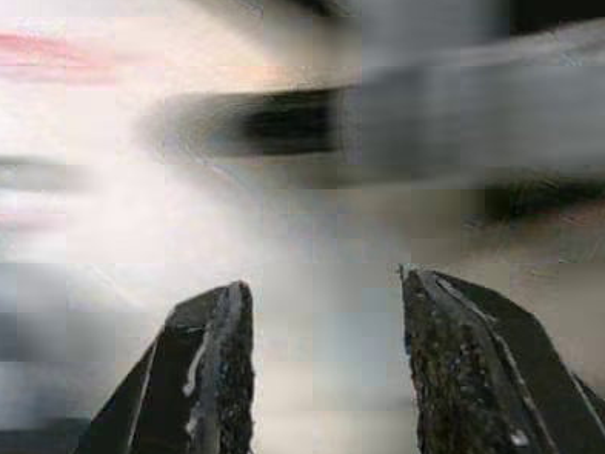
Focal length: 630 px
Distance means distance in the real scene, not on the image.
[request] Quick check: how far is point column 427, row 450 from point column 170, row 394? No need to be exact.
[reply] 50 mm
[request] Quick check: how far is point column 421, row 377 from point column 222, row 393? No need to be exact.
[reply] 42 mm
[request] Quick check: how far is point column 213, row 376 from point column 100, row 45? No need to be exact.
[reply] 308 mm
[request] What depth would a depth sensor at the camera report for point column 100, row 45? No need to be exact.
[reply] 341 mm
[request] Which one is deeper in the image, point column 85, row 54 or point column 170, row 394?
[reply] Point column 85, row 54
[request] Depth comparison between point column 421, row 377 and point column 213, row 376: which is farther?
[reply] Point column 421, row 377
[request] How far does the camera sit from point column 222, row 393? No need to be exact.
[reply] 77 mm
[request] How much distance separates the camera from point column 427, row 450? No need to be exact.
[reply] 102 mm
